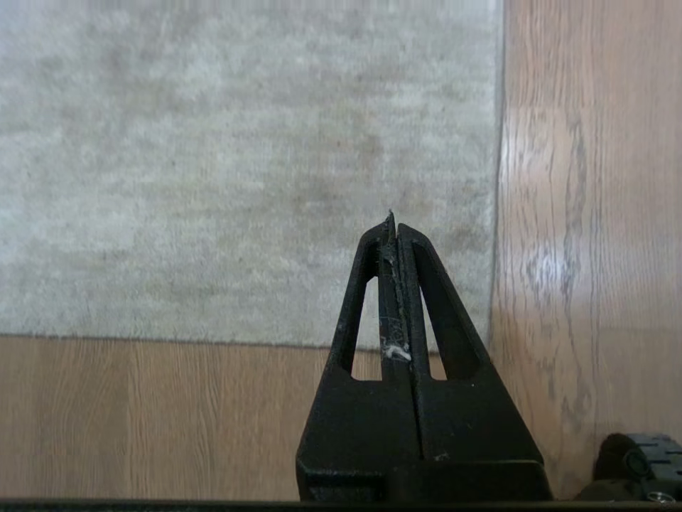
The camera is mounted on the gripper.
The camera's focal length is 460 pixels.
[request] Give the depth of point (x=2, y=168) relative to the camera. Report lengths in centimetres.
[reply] 65.3
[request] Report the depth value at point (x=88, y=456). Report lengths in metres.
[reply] 0.642
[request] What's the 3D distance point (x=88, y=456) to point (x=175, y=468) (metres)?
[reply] 0.125
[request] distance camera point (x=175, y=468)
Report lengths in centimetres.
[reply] 63.0
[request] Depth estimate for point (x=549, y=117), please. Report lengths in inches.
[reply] 24.5
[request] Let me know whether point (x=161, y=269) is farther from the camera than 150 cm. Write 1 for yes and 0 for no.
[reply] 0
